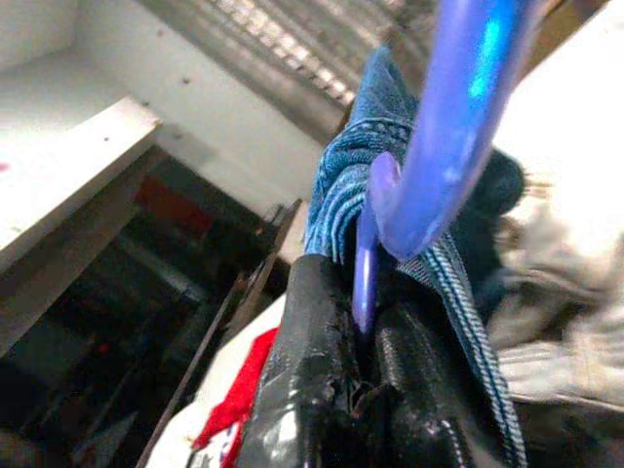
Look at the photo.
Determine the additional camera distance of point (196, 453) over point (367, 362). (Unit: inches) A rough figure will do. Write numbers in words.
Answer: twenty-seven inches
Camera-to-point (343, 282) range? (Unit: inches) A rough figure will do. Write numbers in words.
Answer: three inches
Would you say point (493, 72) lies more than 4 inches from where the camera is? (Y/N)
Answer: N
If I'm looking through this camera, how far away is point (360, 344)? (Unit: inches) A rough figure will do. Write numbers in words.
Answer: three inches
